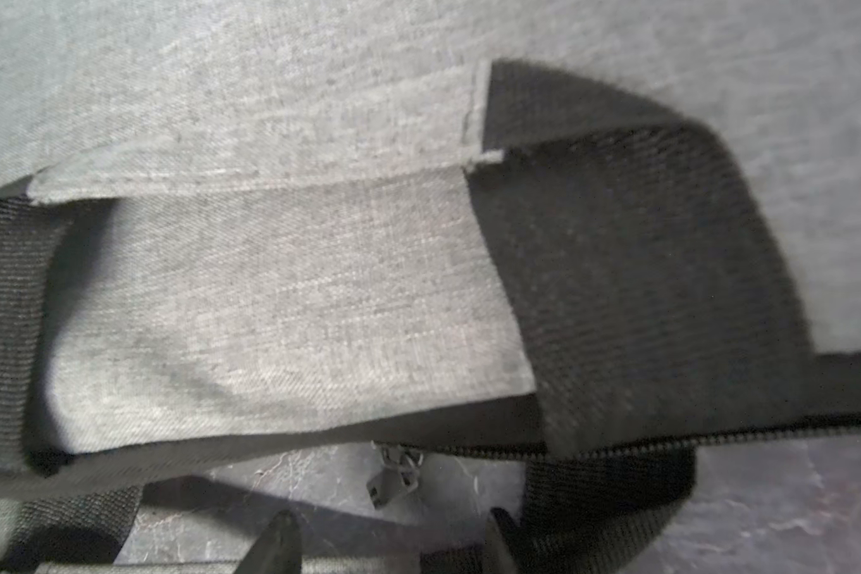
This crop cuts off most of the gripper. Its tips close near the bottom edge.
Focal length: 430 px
| the black strap at (634, 251) position wrt fingertips | Right 4 cm / up 7 cm / back 0 cm |
